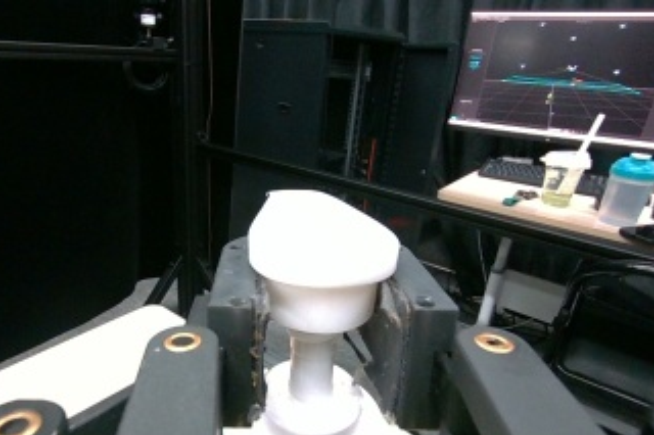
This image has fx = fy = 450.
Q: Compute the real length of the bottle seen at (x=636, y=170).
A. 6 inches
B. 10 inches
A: A
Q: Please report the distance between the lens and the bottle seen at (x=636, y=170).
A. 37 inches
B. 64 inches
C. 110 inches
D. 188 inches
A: A
